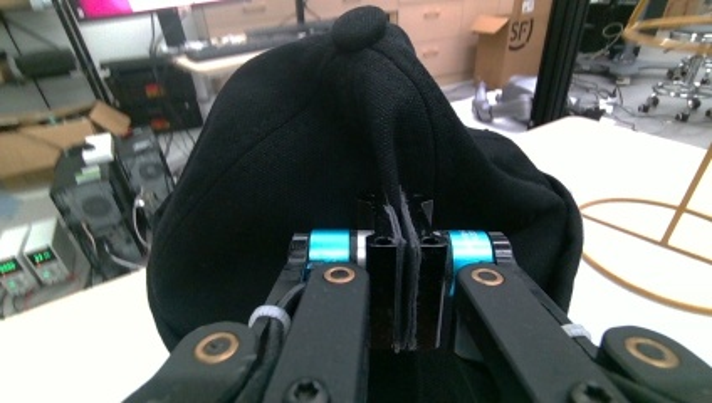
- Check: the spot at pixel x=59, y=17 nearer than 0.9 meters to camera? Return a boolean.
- false
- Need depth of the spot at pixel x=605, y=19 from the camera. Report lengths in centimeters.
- About 321.2 centimeters.
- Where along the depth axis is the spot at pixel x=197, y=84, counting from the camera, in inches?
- The camera is 61.3 inches from the spot at pixel x=197, y=84.
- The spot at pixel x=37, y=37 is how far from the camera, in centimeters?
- Somewhere near 227.3 centimeters.
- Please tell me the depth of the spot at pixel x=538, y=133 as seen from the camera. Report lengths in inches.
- Depth: 23.9 inches.
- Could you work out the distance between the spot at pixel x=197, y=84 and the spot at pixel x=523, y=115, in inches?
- Roughly 67.4 inches in a straight line.
